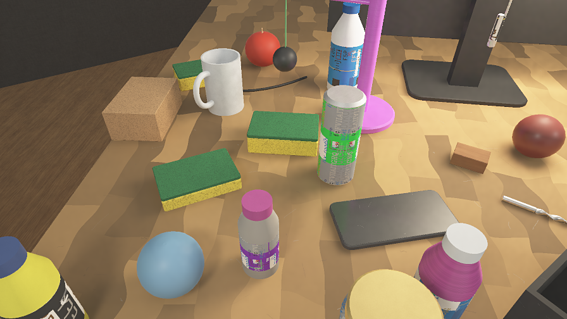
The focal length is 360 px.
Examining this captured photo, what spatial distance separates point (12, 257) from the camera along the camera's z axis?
0.270 m

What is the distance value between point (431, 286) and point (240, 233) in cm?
18.1

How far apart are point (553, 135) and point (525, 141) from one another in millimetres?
34

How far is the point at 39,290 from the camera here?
11.39 inches

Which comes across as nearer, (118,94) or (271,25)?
(118,94)

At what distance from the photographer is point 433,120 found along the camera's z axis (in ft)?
2.120

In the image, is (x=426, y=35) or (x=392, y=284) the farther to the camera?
(x=426, y=35)

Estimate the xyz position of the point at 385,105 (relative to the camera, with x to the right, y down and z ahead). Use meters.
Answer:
(0.185, -0.098, 0.659)

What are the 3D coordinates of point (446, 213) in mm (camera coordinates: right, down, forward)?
(208, 69, 465)

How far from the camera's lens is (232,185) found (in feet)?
1.632

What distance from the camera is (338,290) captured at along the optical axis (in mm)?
390

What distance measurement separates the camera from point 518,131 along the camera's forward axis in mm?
549

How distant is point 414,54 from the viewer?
0.868 meters

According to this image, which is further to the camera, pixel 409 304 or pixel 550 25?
pixel 550 25

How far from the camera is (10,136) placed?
1822 mm

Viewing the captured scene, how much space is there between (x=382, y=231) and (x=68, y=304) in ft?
1.101

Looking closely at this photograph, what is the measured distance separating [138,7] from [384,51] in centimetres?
208.3
